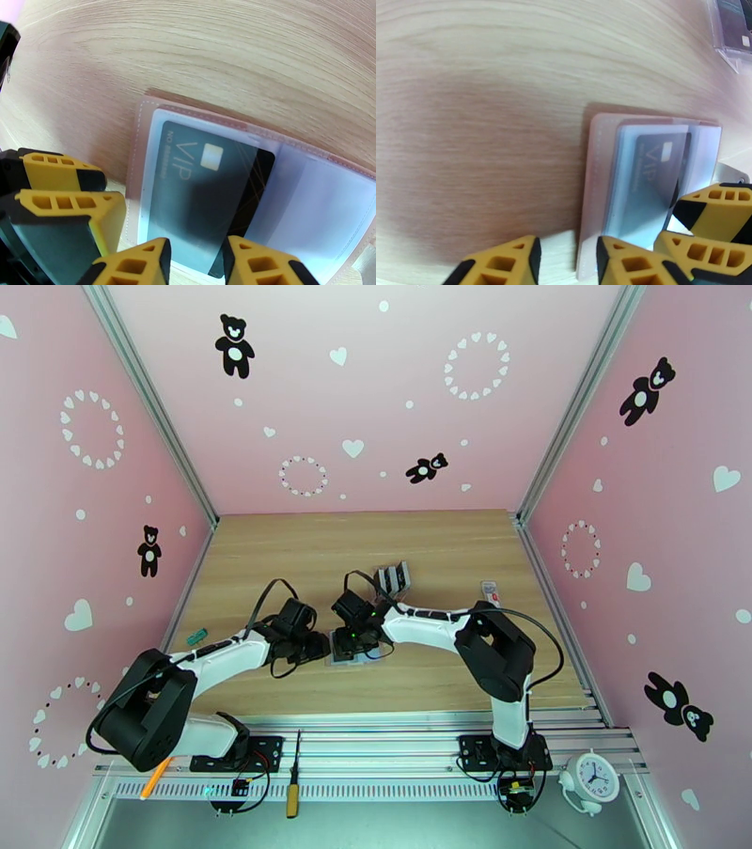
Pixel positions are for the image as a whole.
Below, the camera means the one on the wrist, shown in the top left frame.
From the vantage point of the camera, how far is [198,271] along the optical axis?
118mm

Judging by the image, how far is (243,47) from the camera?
0.084 metres

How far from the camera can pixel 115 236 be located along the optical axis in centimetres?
8.9

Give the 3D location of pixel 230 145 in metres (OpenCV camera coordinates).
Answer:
(0.017, -0.001, 0.091)

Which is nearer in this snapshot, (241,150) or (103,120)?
(241,150)

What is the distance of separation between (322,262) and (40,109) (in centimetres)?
27.9

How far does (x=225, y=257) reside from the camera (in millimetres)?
87

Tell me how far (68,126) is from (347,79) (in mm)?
193

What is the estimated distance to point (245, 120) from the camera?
0.298 feet

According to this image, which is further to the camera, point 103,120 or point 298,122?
point 103,120

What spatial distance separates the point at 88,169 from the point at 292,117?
0.124 meters

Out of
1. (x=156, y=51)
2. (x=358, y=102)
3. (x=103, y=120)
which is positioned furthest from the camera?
(x=103, y=120)

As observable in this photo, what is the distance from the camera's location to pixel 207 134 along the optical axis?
94mm

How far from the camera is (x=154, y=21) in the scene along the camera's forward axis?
0.096 metres

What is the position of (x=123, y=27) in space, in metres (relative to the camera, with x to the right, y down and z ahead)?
(-0.046, -0.078, 0.104)

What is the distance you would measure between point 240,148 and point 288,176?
0.027 m

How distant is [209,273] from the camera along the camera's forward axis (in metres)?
0.114
